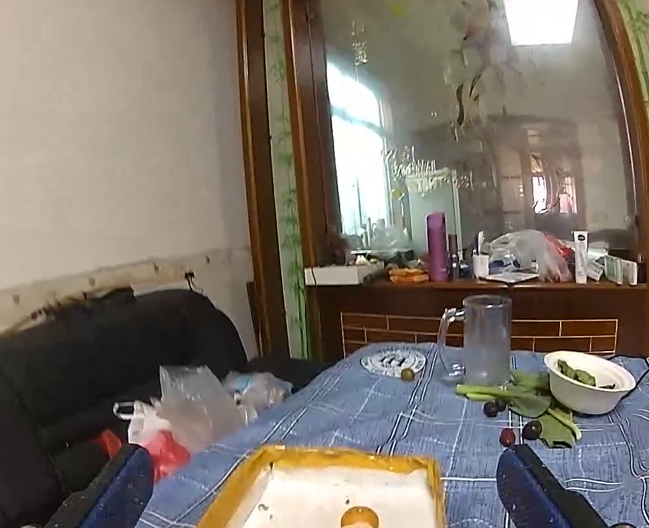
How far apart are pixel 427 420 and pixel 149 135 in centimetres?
147.3

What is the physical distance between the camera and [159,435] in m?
0.755

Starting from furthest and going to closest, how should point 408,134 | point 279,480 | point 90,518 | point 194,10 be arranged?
point 194,10 > point 408,134 > point 279,480 > point 90,518

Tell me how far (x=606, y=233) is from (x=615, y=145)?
1.072 feet

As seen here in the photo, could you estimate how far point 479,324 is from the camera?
1.948 feet

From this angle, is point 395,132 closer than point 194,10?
Yes

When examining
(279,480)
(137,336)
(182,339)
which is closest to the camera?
(279,480)

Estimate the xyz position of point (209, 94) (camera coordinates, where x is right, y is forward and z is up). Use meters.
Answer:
(-0.531, 1.761, 0.815)

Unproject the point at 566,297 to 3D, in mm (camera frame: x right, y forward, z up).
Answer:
(743, 1099, -79)

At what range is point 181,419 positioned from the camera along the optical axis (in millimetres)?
783

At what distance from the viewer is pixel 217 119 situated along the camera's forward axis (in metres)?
1.814

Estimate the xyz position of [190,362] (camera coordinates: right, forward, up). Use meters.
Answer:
(-0.443, 1.271, -0.314)

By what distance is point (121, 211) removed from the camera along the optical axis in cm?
136.2

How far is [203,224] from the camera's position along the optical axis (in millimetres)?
1733

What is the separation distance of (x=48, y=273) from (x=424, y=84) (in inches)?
57.60

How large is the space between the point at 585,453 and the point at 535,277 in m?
0.910

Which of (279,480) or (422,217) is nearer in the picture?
(279,480)

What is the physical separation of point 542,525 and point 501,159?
1.453 meters

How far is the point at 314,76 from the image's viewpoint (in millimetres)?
1593

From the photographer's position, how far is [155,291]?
1.381m

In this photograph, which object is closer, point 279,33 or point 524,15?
point 524,15

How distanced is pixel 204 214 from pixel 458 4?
1385 millimetres

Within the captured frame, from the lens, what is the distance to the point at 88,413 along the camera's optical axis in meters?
0.878
